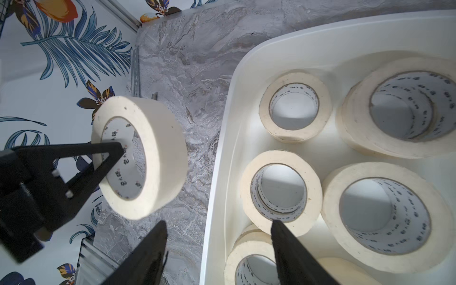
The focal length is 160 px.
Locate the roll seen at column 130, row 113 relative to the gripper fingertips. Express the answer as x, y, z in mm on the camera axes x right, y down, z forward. [-88, -74, 60]
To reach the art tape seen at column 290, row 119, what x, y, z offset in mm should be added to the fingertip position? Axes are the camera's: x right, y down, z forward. [138, -88, 222]
